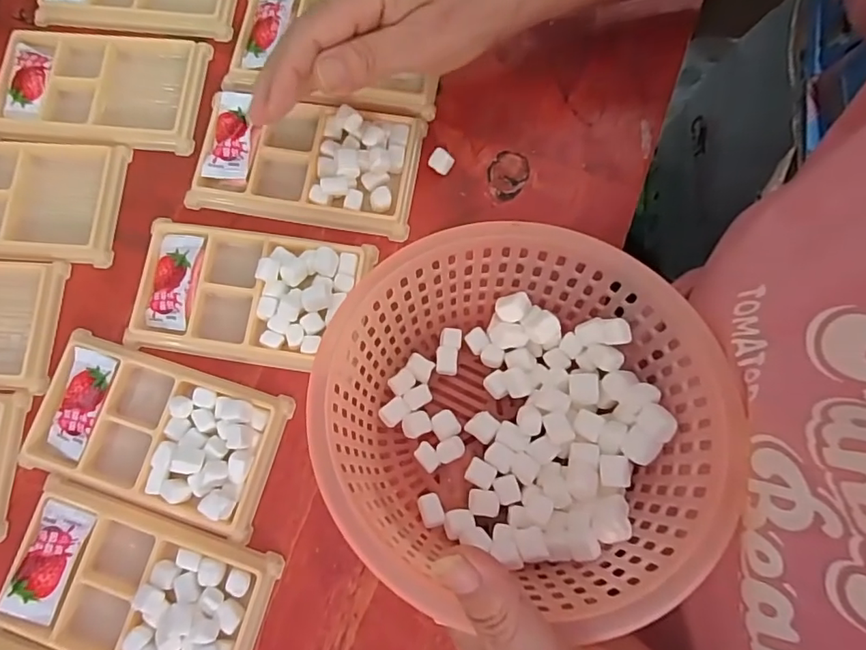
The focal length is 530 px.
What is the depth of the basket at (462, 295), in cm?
24.7
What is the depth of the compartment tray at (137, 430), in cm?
28.4
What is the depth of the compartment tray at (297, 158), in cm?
31.8
